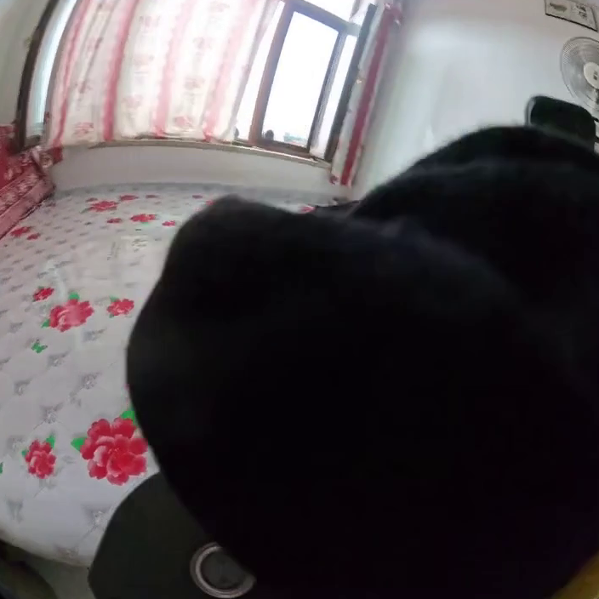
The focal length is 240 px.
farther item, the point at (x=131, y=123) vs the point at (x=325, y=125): the point at (x=325, y=125)
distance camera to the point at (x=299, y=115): 201 cm
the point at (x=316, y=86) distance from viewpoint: 185 cm
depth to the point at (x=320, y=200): 231 cm
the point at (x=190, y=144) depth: 155 cm
